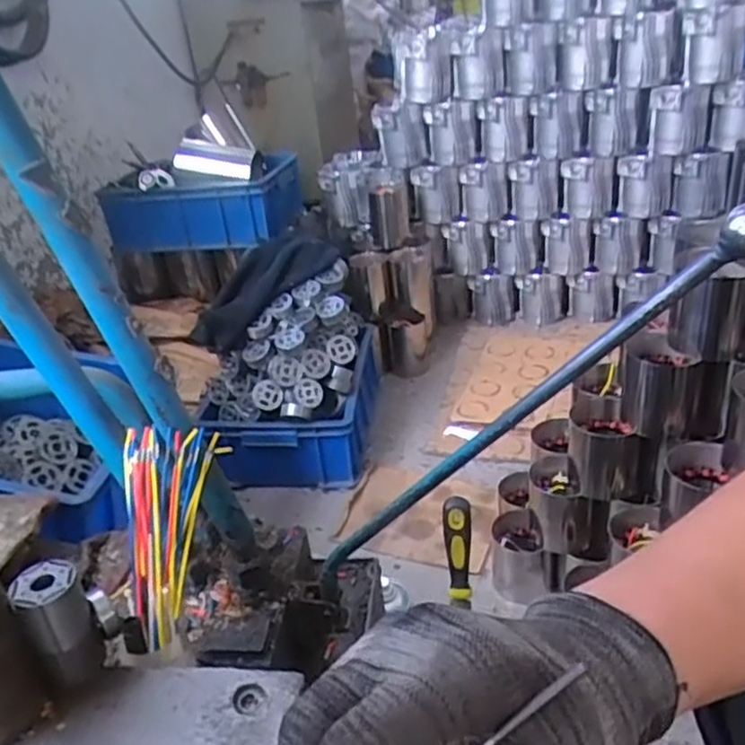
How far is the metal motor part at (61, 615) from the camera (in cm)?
44.3
